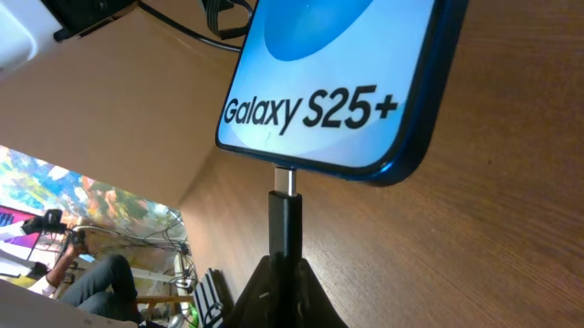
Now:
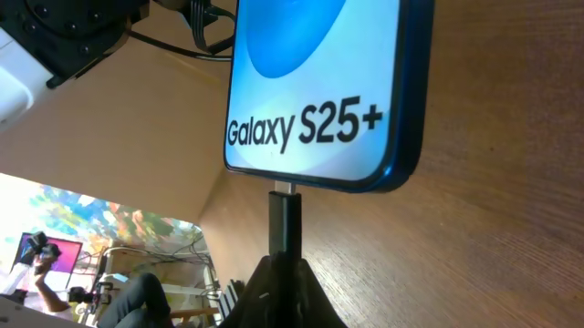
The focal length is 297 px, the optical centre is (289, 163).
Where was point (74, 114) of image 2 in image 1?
[59, 80]
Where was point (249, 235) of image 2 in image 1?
[233, 226]
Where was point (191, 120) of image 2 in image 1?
[182, 102]
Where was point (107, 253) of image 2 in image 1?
[74, 231]
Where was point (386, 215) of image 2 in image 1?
[377, 217]
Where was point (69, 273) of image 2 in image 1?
[31, 248]
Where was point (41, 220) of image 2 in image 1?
[4, 190]
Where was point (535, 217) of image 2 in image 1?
[526, 231]
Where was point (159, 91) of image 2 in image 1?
[152, 68]
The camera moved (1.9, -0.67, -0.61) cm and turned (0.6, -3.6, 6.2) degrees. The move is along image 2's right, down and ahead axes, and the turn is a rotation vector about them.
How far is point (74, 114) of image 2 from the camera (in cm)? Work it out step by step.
Match in image 1: (59, 80)
Lens distortion: small
Without the rotation = (59, 80) rotated by (-0.6, 3.6, -6.2) degrees = (81, 110)
Disparity in x = 81 − 74 = 7 px, too small to triangulate
Depth ≈ 66.0 cm
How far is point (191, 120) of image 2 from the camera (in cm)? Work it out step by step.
Match in image 1: (182, 102)
Lens distortion: small
Without the rotation = (182, 102) rotated by (-0.6, 3.6, -6.2) degrees = (197, 117)
Disparity in x = 197 − 191 = 6 px, too small to triangulate
Depth ≈ 77.2 cm
